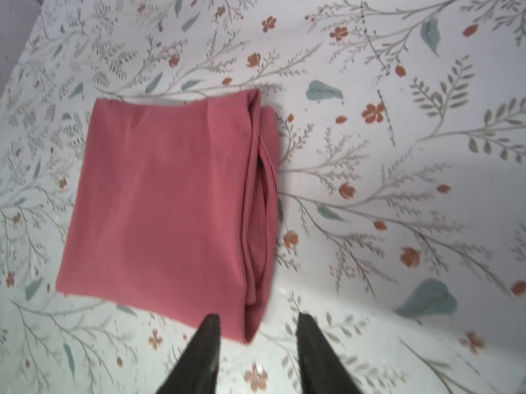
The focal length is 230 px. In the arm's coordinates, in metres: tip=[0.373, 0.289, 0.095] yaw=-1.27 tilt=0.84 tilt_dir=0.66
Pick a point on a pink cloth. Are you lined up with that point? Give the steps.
Pink cloth: pixel (169, 249)
Spot straight below the gripper: (296, 305)
Error right in the picture ≈ -0.090 m
Error up in the picture ≈ 0.037 m
Picture right, in the arm's axes = (cos(yaw), sin(yaw)) = (cos(-1.27), sin(-1.27)) = (0.296, -0.955)
Picture up, in the arm's axes = (-sin(yaw), cos(yaw)) = (0.955, 0.296)
Move = error right × picture right + error up × picture up = -0.090 × (0.296, -0.955) + 0.037 × (0.955, 0.296) = (0.009, 0.097) m
New position = tip + move = (0.373, 0.289) + (0.009, 0.097) = (0.382, 0.386) m
Length of the move = √(0.009² + 0.097²) = 0.097 m
Lined up (within 0.02 m)? 0.097 ≥ 0.02, so no
